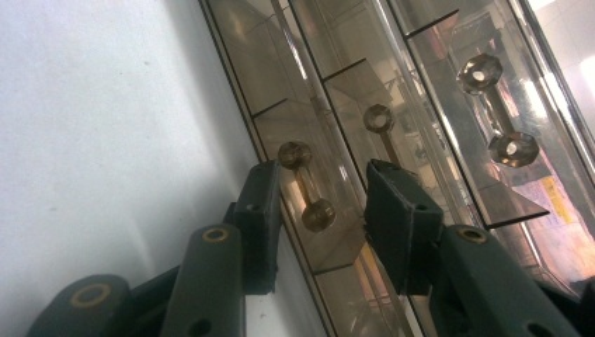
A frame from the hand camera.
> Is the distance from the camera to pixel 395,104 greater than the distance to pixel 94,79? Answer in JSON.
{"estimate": true}
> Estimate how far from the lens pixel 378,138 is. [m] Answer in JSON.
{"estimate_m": 0.109}
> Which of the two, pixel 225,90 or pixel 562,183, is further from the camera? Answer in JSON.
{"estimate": "pixel 225,90"}
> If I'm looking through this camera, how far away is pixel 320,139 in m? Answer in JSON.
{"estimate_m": 0.120}
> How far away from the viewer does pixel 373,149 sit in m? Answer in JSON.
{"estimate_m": 0.112}
